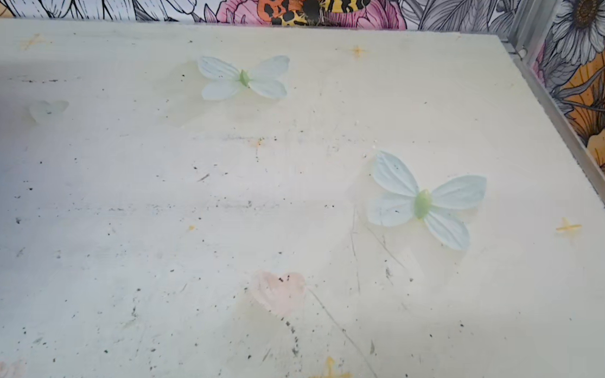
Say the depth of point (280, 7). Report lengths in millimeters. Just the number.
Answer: 526
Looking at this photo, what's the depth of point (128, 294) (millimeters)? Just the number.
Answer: 260
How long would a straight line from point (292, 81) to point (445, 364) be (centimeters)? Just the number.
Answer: 31.3
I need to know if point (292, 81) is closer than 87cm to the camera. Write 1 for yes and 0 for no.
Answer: 1
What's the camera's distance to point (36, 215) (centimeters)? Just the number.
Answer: 30.7
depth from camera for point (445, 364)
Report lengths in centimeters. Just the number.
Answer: 21.5
